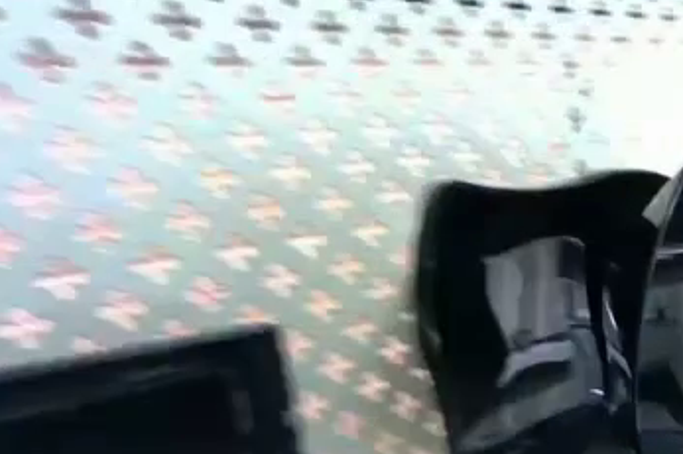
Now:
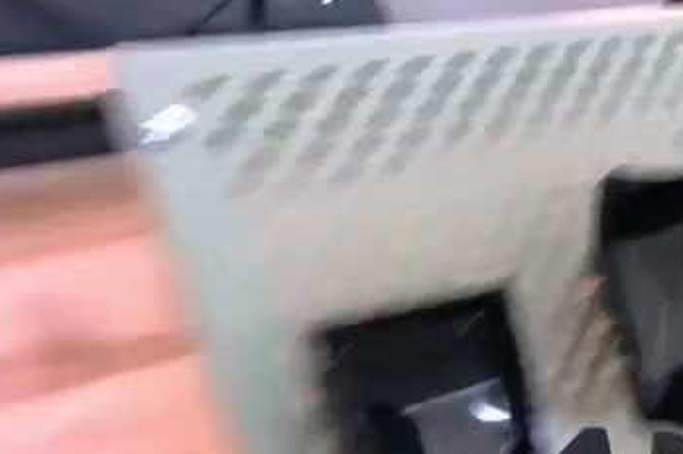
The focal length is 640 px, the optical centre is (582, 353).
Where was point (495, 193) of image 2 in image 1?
[282, 163]
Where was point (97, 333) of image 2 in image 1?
out of view
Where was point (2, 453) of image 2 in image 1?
out of view
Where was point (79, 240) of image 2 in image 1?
out of view
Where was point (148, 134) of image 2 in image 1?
out of view
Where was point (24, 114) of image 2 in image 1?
out of view
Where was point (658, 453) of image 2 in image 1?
on the gripper
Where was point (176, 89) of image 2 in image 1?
out of view
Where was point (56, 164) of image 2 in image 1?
out of view
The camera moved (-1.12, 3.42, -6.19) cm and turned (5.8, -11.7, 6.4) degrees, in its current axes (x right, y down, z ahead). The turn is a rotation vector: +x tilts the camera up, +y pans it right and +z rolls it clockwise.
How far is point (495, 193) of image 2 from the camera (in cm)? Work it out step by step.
Match in image 1: (282, 163)
Lens distortion: small
Without the rotation = (282, 163) rotated by (-5.8, 11.7, -6.4) degrees = (420, 267)
Disparity in x = 420 - 495 = -75 px
Pixels from centre = 420 - 582 = -162 px
Depth = (focal length * move right - pixels from centre * move ahead) / disparity = (640 * (-1.12) - (-162) * (-6.19)) / (-75) = (-716.8 - 1002.78) / (-75) = -1719.58 / (-75) = 22.9 cm
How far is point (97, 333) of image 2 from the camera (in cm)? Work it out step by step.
Match in image 1: out of view, so can't triangulate
Depth: about 27.8 cm
